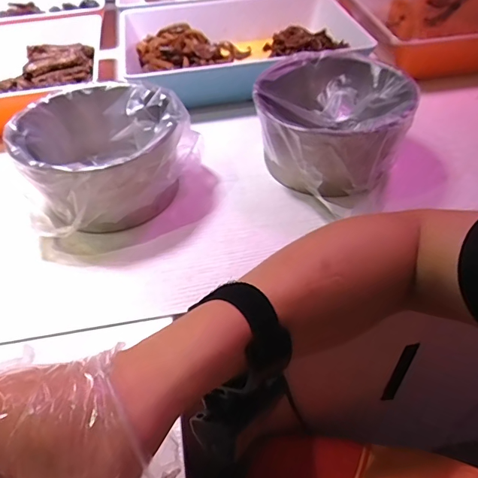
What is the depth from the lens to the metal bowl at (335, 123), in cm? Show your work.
Edges: (340, 49), (339, 216)
True size across the view ≈ 19.6 cm
Size in pixels = √((340 − 339)² + (216 − 49)²) = 167 px
Focal length ≈ 440 px
Distance from the camera = focal length × true size ÷ size in pixels = 440 × 19.6 ÷ 167 = 51.6 cm
